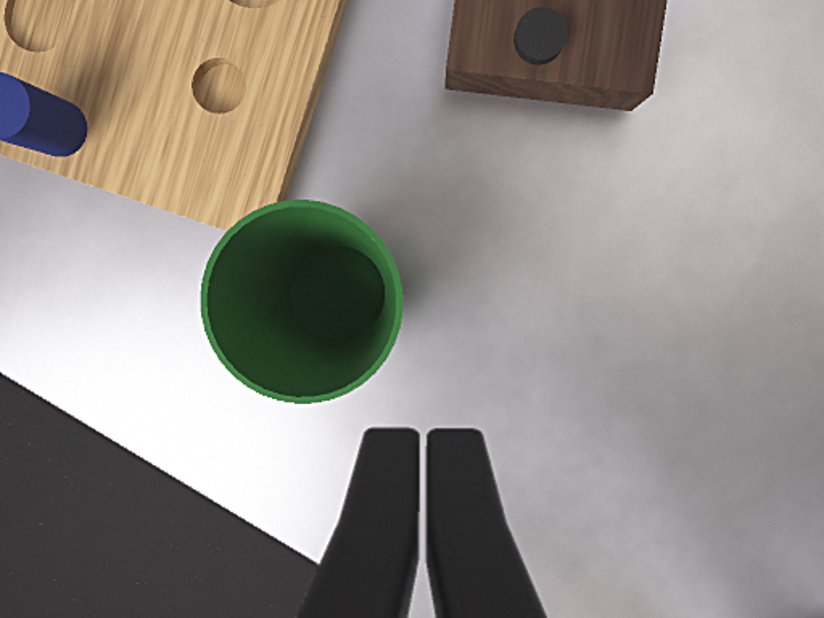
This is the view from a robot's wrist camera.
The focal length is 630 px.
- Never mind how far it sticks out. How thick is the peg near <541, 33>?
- ~2.7 cm
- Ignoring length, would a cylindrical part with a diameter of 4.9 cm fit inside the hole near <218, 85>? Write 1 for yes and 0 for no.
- 0
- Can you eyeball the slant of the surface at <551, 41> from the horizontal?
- ~0 deg
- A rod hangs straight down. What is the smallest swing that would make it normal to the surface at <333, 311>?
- ~0 deg
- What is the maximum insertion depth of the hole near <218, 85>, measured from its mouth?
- ~1.2 cm
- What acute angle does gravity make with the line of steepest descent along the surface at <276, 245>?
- ~7 deg
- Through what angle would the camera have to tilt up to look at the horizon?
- ~86 deg
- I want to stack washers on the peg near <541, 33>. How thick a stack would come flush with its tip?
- ~0.9 cm
